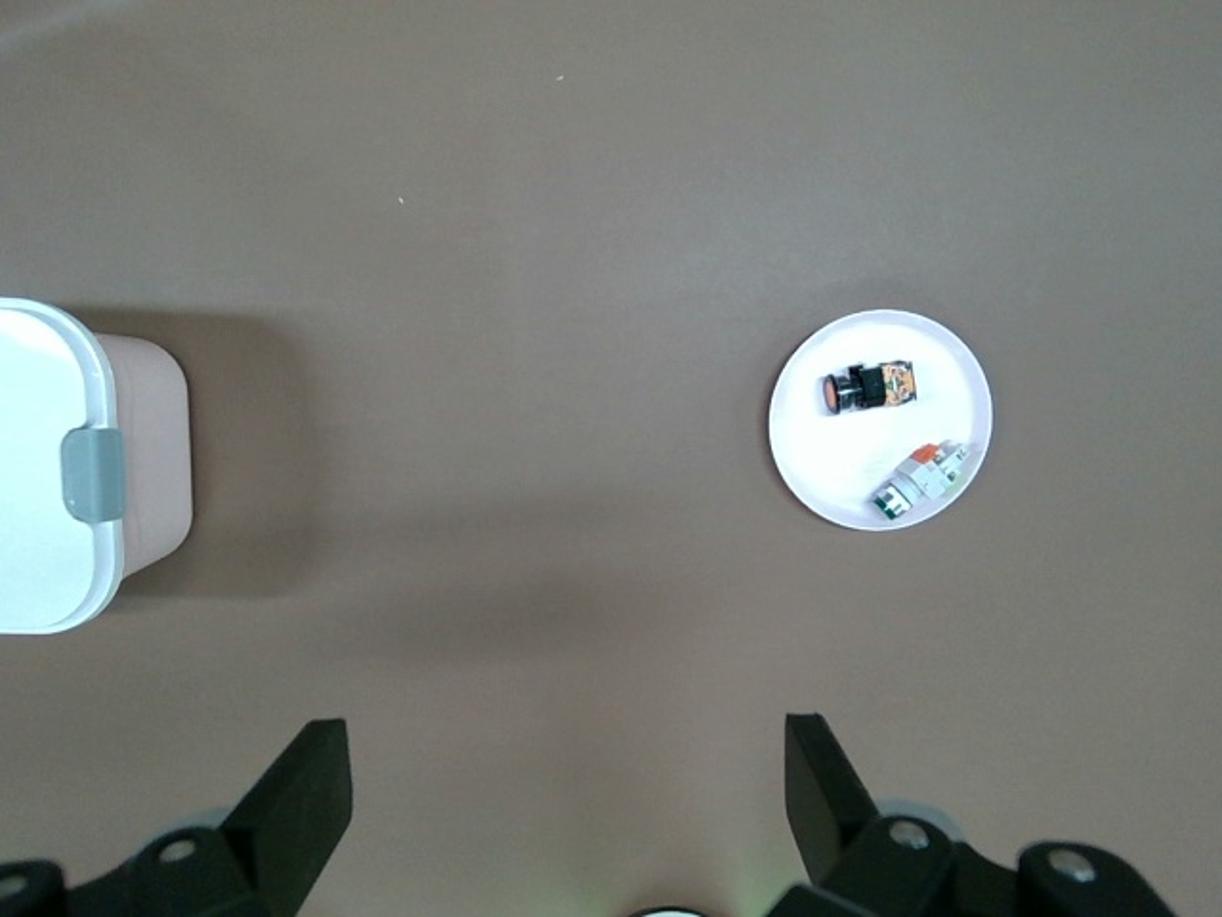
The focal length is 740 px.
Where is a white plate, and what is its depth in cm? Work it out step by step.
Position in the image: (833, 457)
Edge pixels: (770, 420), (991, 420)
Size in the image = 991 - 770 = 221 px
True size ≈ 18.5 cm
Depth = focal length · true size / size in the image = 740 · 18.5 / 221 = 61.9 cm
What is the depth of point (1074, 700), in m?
0.659
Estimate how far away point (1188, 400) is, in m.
0.620
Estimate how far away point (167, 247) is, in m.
0.638
